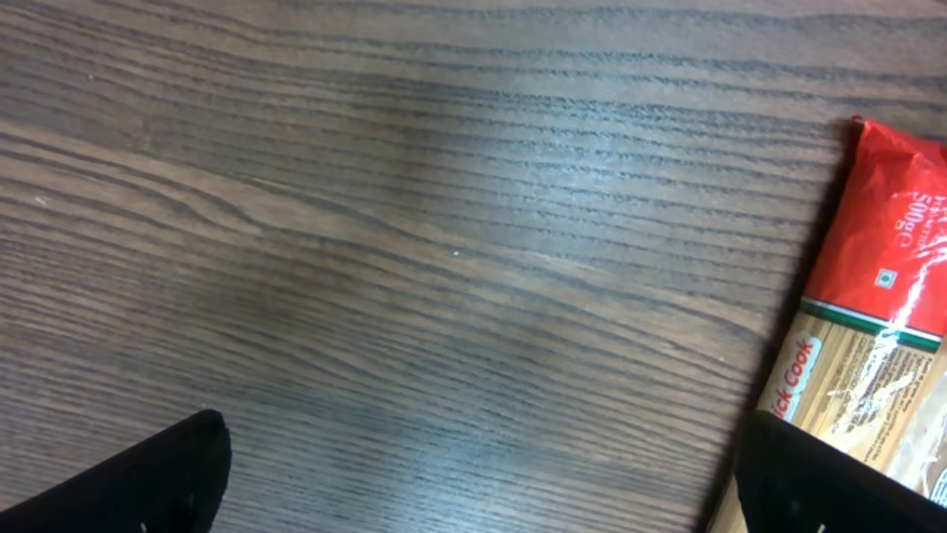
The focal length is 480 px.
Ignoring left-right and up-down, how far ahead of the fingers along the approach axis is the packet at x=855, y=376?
Still 0.062 metres.

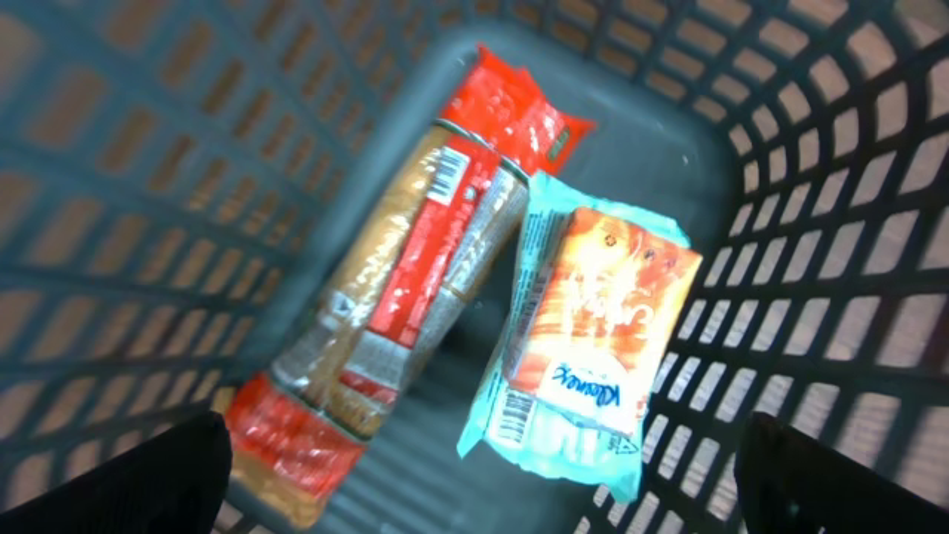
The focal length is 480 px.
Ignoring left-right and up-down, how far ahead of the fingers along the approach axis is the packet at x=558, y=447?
Still 0.076 metres.

